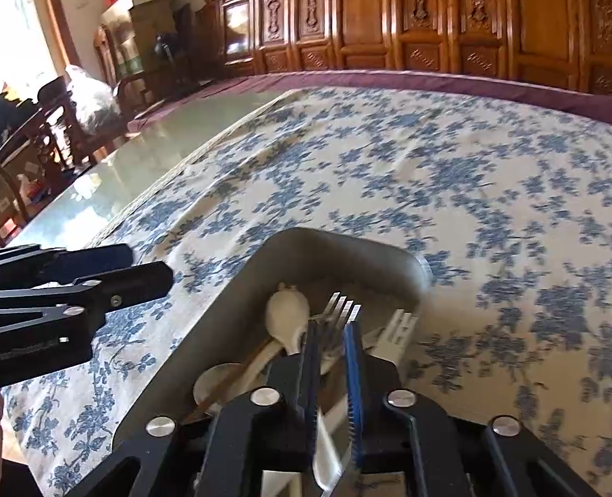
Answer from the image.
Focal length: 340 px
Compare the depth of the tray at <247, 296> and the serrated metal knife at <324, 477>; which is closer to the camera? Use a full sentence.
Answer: Between the tray at <247, 296> and the serrated metal knife at <324, 477>, the one that comes first in depth is the serrated metal knife.
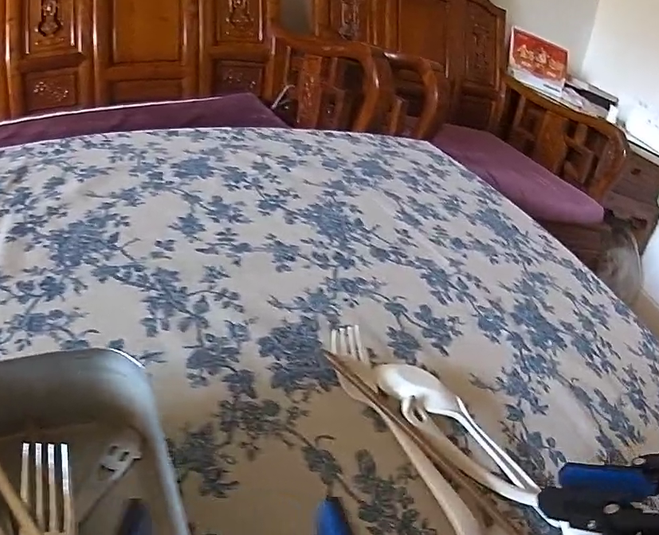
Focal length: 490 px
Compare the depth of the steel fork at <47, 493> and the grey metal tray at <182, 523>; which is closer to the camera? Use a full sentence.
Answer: Between the steel fork at <47, 493> and the grey metal tray at <182, 523>, the one that comes first in depth is the grey metal tray.
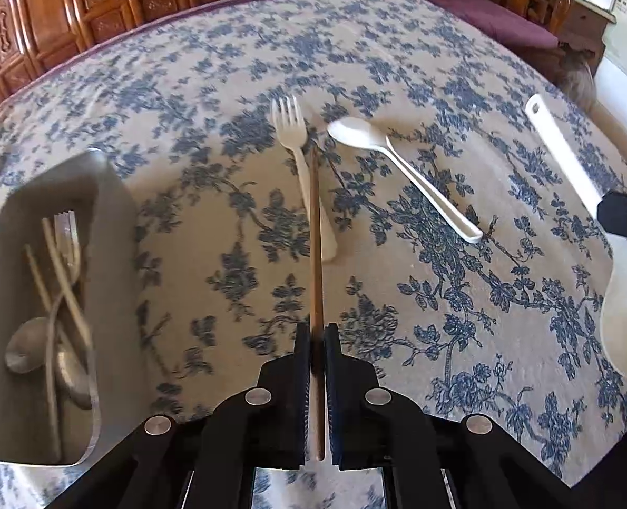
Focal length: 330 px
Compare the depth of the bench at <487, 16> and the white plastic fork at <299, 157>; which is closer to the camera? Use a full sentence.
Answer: Between the bench at <487, 16> and the white plastic fork at <299, 157>, the one that comes first in depth is the white plastic fork.
